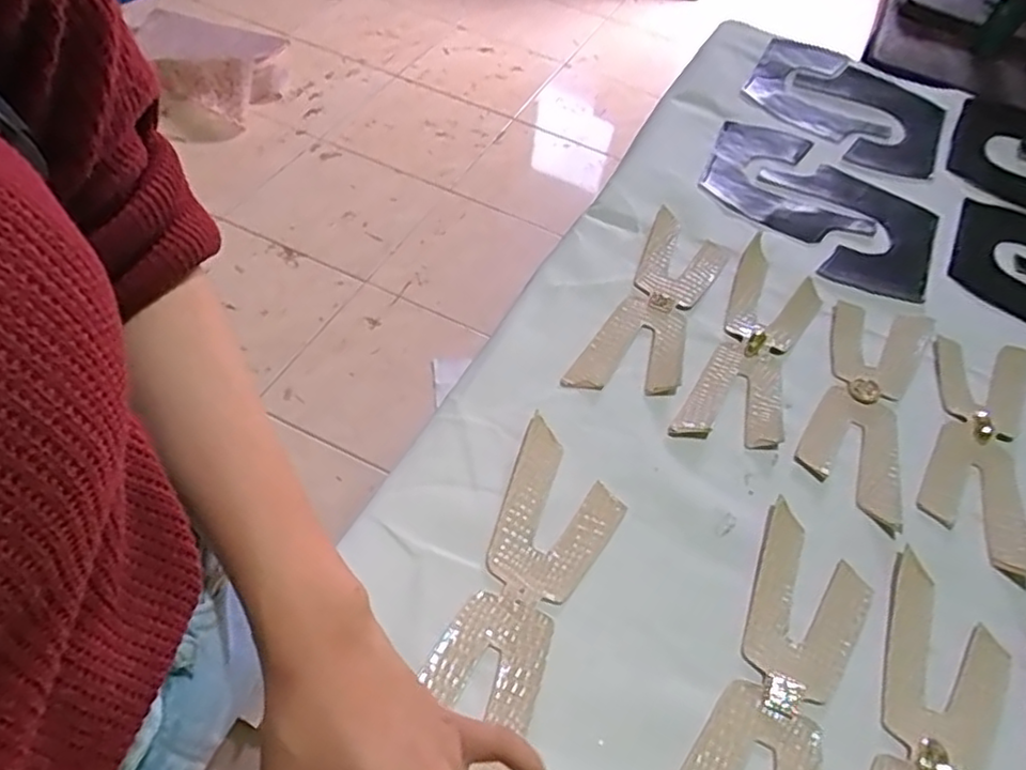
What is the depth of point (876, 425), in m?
0.551
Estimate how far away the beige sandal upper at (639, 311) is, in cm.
59.8
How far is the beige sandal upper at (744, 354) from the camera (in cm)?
58.1
